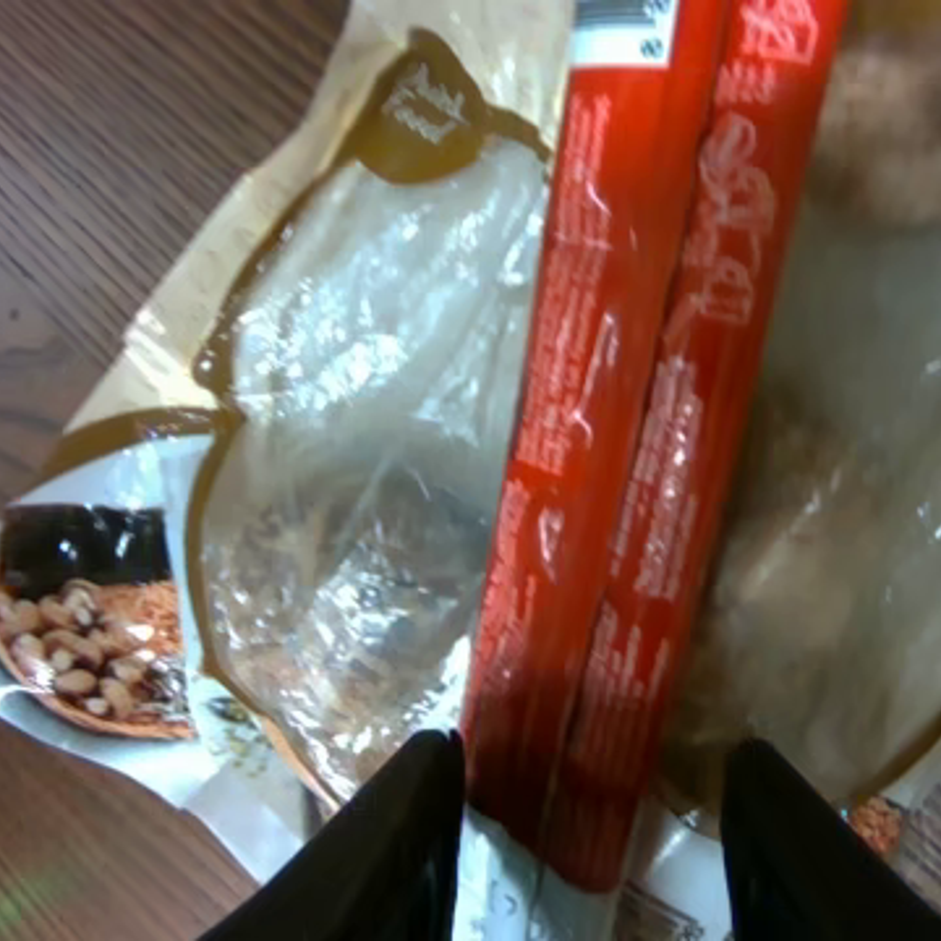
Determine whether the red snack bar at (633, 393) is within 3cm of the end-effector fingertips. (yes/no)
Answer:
No.
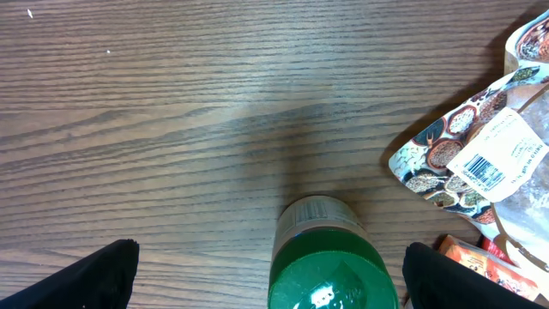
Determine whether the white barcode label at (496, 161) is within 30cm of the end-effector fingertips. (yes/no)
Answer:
Yes.
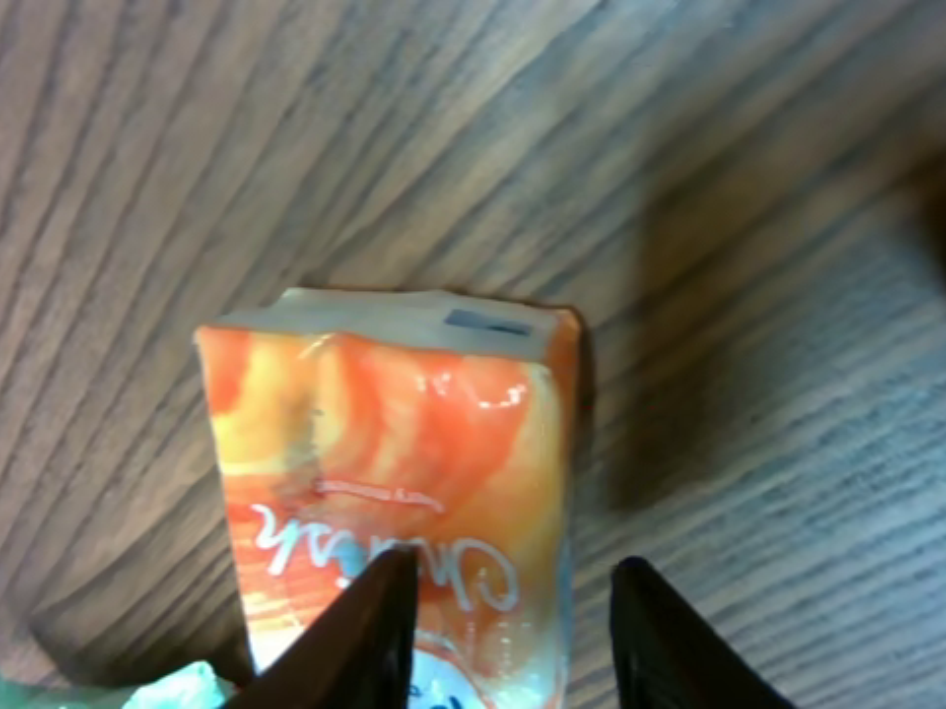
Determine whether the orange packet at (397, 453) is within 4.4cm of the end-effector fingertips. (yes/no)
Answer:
Yes.
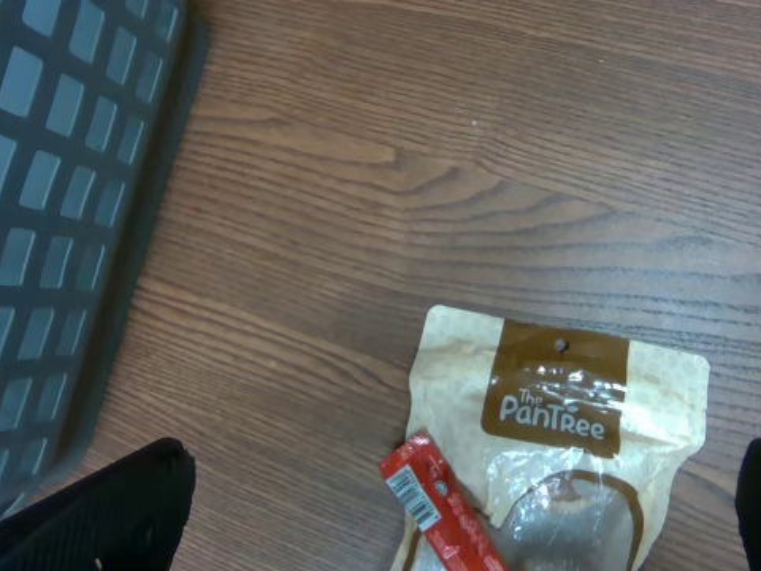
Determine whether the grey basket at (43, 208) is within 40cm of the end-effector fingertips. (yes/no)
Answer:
Yes.
